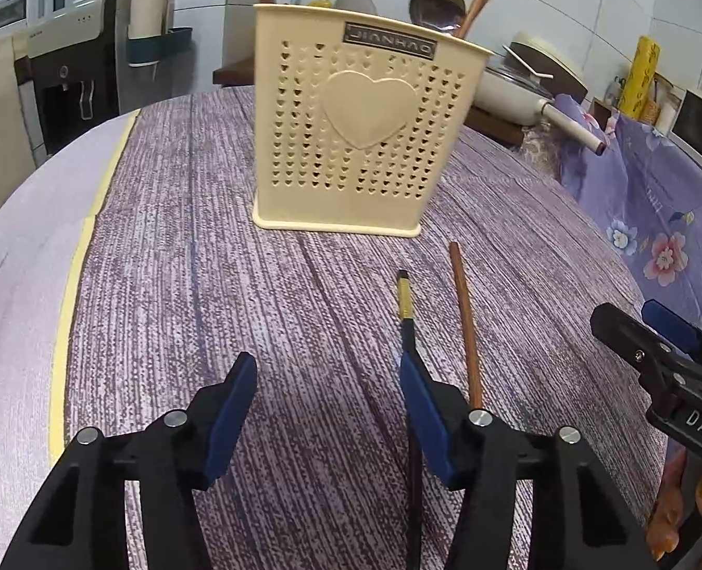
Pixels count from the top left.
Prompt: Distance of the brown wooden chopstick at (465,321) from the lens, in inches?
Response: approx. 7.8 inches

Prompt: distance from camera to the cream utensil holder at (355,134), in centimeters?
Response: approx. 17.8 centimeters

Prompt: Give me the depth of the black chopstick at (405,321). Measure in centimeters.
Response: approx. 18.6 centimeters

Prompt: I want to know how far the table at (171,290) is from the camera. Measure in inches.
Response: approx. 6.7 inches

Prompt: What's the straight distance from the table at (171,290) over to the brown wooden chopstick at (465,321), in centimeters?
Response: approx. 18.5 centimeters

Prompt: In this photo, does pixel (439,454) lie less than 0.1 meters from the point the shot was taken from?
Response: yes

